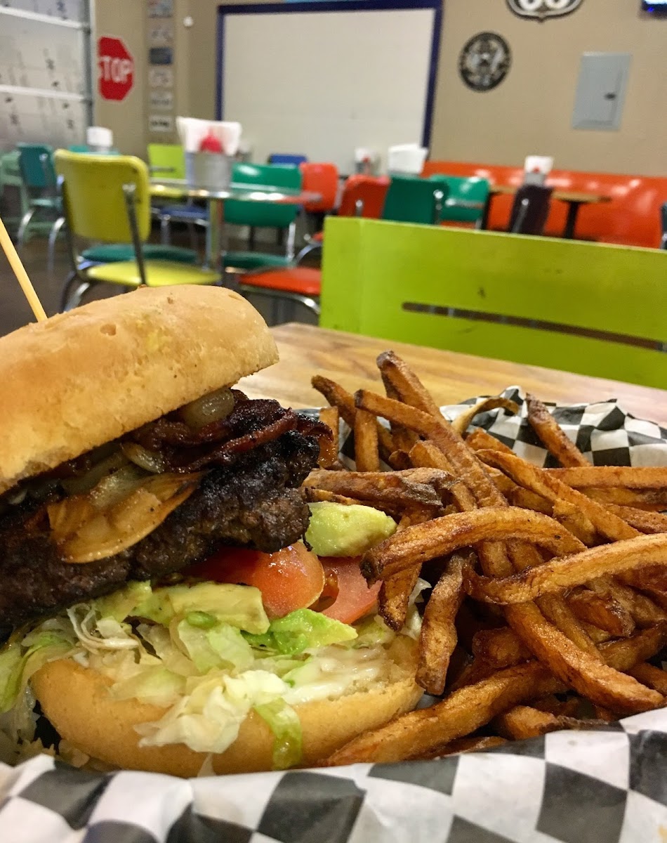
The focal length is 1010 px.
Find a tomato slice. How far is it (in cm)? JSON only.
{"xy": [269, 576], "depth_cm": 30.5}
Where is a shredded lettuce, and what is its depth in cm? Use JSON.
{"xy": [302, 633], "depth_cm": 29.8}
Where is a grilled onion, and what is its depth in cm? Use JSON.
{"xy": [116, 517], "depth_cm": 28.2}
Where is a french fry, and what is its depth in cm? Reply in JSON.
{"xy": [448, 717], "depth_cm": 27.9}
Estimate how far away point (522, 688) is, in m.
0.296
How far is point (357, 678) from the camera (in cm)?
29.4
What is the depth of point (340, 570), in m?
0.328
